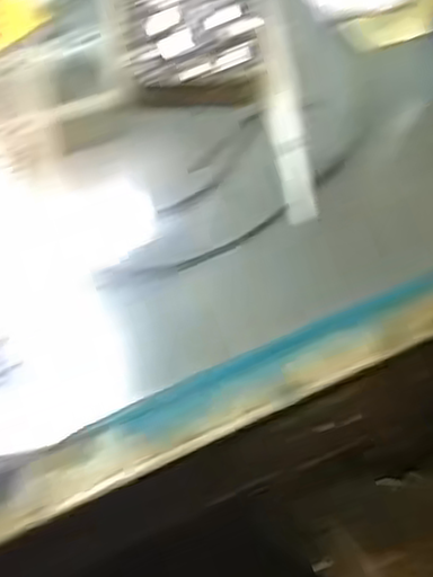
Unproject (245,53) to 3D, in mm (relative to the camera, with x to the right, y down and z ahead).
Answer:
(11, -98, 332)

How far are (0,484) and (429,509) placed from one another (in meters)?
0.914

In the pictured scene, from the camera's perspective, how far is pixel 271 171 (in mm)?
541

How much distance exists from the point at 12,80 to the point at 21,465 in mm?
162

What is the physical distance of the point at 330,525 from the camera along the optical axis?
1.074 metres

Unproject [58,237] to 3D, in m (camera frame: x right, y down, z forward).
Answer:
(-0.063, -0.021, 0.309)

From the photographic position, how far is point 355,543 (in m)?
1.064

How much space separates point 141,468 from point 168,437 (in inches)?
0.52

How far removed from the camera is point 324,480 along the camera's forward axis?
1.083 metres

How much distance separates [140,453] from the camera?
0.263 metres

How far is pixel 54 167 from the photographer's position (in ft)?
0.995

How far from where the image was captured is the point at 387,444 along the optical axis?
3.544ft

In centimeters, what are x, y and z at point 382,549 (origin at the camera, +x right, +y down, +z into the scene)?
(20.4, 32.6, 106.4)

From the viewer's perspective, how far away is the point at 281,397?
286mm

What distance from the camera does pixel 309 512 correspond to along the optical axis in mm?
1077
